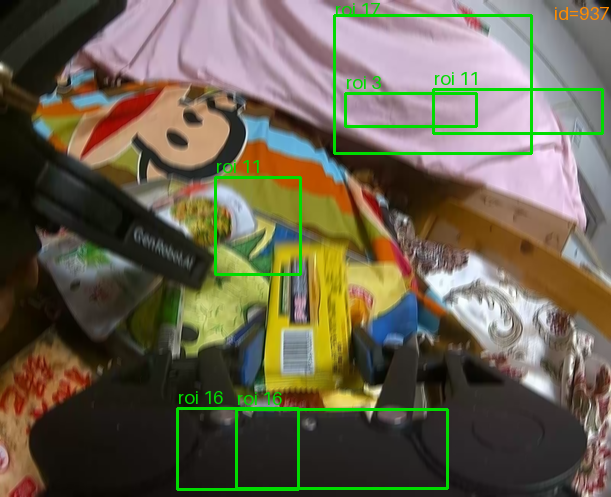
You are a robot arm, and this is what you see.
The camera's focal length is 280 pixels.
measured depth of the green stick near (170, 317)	7.0in
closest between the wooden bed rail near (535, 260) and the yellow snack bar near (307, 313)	the yellow snack bar
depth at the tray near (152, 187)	13.2in
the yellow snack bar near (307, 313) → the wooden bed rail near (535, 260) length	16.4in
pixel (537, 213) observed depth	15.6in
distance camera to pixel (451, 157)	22.2in
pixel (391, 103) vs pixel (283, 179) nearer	pixel (283, 179)
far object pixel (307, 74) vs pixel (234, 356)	pixel (307, 74)
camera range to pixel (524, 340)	10.2in
